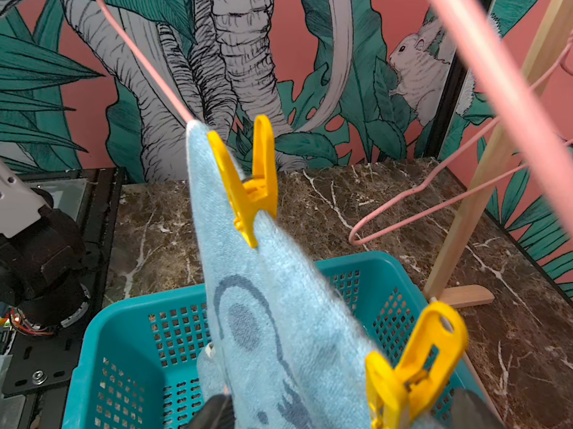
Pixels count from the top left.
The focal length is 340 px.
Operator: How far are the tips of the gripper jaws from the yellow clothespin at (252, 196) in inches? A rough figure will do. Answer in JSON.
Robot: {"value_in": 3}
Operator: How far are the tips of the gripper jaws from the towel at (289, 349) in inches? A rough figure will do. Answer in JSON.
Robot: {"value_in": 2}
